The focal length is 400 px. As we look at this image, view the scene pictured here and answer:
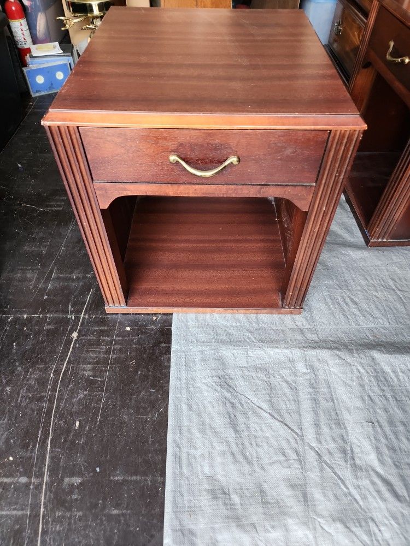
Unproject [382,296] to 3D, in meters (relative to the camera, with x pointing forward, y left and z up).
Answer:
(1.03, -0.46, -0.06)

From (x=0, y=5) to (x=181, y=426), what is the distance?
1.83 m

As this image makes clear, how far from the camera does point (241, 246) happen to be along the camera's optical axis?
1.08 meters

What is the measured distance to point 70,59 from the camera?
1.69 meters

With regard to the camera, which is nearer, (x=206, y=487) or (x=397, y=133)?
(x=206, y=487)

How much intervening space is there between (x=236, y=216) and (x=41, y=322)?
59 cm

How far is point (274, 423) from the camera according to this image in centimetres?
80

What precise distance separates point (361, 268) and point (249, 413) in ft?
1.73

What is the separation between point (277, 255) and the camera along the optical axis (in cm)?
106

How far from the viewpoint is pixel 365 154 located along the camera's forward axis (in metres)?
1.39

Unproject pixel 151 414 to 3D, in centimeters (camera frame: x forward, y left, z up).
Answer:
(81, 11, -29)

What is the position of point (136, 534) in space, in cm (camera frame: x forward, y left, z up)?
(67, 11, -44)

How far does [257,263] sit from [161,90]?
516mm

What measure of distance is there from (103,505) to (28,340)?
410 mm

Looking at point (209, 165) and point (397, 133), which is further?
point (397, 133)

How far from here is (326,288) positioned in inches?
41.0

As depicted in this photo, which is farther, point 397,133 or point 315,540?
point 397,133

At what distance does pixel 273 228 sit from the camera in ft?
3.69

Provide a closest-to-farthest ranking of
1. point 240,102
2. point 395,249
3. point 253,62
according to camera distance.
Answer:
point 240,102 < point 253,62 < point 395,249

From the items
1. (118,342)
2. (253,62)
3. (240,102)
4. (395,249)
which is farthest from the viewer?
(395,249)

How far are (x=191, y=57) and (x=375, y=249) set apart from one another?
73cm

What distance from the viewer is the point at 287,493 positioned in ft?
2.33

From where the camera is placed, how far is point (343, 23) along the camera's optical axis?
1.45 metres
